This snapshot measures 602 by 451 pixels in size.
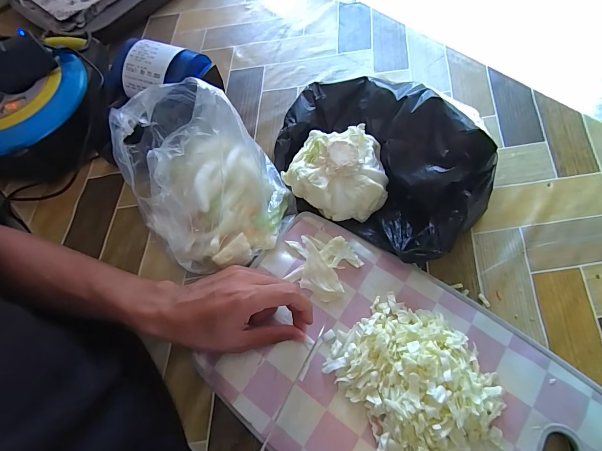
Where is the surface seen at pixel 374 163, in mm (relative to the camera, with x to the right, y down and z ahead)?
(82, -69, 372)

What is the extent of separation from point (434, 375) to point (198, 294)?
0.22 meters

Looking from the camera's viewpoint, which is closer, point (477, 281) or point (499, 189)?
point (477, 281)

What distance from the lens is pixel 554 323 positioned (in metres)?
0.33

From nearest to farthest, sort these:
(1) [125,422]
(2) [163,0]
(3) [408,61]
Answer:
(1) [125,422] → (3) [408,61] → (2) [163,0]

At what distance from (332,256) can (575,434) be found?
253mm

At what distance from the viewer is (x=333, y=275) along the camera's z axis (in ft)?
1.13

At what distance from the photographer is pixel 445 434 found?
0.886ft

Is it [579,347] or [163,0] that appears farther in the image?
[163,0]

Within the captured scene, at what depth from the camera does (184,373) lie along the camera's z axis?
33.3cm

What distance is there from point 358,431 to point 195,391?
160 mm

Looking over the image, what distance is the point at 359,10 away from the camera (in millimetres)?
557

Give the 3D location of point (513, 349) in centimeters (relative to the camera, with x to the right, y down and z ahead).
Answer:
(19.9, 11.6, 31.2)

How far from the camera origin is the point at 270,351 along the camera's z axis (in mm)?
326

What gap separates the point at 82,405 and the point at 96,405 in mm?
15

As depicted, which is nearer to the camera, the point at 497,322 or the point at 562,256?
the point at 497,322

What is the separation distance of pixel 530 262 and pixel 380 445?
0.24 meters

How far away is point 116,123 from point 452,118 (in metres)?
0.32

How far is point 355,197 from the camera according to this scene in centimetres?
35.1

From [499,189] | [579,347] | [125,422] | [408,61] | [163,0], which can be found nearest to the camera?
[125,422]

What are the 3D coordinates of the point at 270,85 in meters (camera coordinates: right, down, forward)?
(-0.045, -0.208, 0.495)

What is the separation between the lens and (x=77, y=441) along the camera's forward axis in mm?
221

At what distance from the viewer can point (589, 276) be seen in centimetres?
35.1
